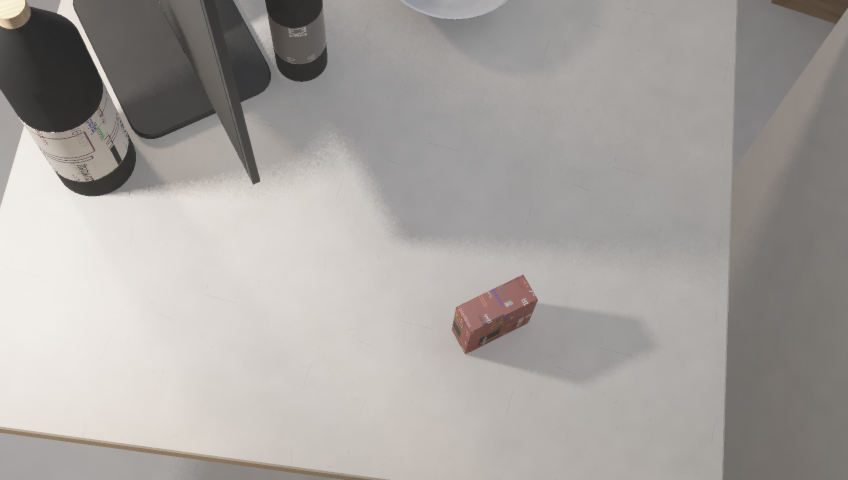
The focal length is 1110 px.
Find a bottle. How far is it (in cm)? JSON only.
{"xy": [62, 99], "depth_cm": 102.0}
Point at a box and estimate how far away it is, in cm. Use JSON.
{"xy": [494, 314], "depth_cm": 109.4}
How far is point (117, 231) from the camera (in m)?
1.199
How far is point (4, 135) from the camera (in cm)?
202.9
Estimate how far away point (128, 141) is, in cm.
119.3
